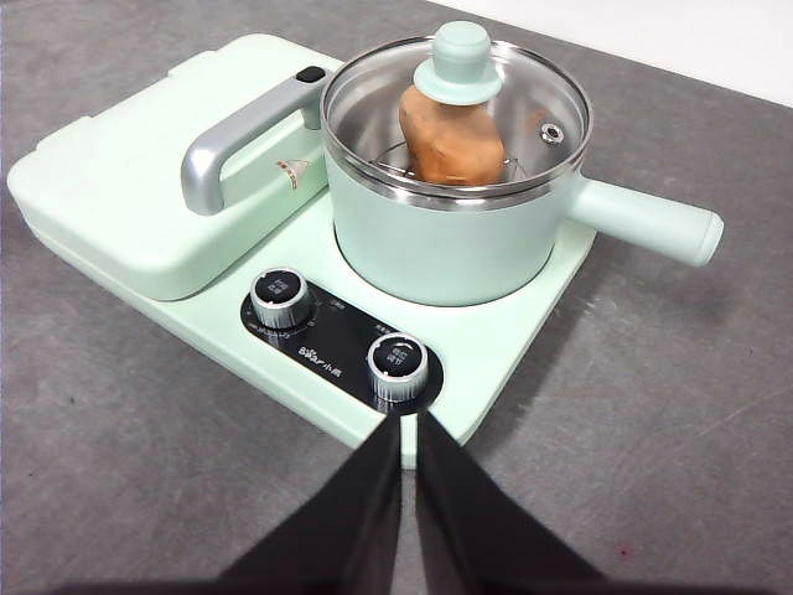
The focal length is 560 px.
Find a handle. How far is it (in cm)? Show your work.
Location: (644, 221)
Endpoints: (637, 245), (654, 196)
Apparent span = √((654 − 637)² + (245 − 196)²) = 52 px
Physical span ≈ 2.9 cm
Depth = focal length × physical span / apparent span = 560 × 2.9 / 52 = 31.2 cm
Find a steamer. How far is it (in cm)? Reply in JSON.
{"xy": [434, 242], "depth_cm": 30.6}
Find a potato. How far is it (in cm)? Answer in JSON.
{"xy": [451, 138], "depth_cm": 32.7}
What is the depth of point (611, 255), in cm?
45.9
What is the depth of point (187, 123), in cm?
41.0
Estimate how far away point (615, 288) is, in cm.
43.7
